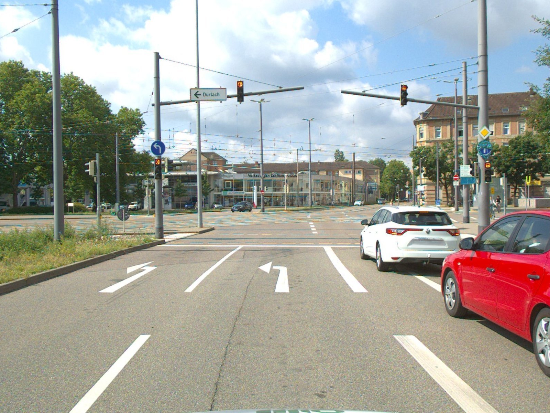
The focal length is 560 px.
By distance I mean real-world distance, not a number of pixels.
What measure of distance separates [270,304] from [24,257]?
8.22m

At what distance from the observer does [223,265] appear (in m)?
13.3

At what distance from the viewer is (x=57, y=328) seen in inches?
260

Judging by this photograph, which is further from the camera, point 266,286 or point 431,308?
point 266,286

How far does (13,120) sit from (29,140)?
5.07 m

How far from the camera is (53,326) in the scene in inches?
264

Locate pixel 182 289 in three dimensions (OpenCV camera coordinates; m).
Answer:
(-1.60, 1.37, 9.60)

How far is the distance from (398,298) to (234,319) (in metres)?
3.01

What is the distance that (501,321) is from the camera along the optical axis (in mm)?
6264

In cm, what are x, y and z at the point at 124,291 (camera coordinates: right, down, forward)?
(-252, 136, 932)

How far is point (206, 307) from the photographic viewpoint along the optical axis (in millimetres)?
8058

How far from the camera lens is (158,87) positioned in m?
22.6

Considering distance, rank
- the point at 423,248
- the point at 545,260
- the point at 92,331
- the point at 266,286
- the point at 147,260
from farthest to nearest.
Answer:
the point at 147,260 → the point at 423,248 → the point at 266,286 → the point at 92,331 → the point at 545,260

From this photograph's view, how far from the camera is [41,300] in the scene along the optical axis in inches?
330

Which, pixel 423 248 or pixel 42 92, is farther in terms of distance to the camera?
pixel 42 92

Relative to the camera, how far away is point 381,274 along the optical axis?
11.9m

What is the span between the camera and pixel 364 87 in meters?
25.9

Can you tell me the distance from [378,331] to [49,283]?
21.2 ft

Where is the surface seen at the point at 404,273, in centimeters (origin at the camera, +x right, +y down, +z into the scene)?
(281, 138, 1207)

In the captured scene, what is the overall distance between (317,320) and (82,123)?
77.2 metres

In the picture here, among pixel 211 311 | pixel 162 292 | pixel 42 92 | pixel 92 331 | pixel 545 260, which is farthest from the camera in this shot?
pixel 42 92

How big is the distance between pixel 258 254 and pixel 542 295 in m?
11.4
